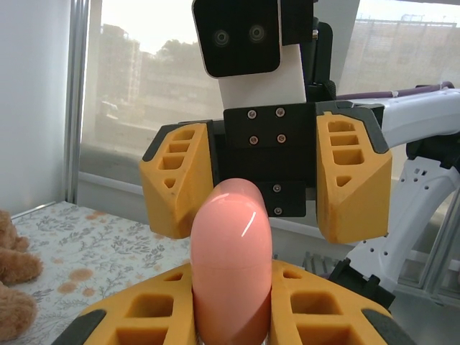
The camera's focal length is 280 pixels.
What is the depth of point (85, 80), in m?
0.834
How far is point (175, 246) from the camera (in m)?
0.691
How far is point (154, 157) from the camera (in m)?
0.126
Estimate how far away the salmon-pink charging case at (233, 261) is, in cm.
6.6
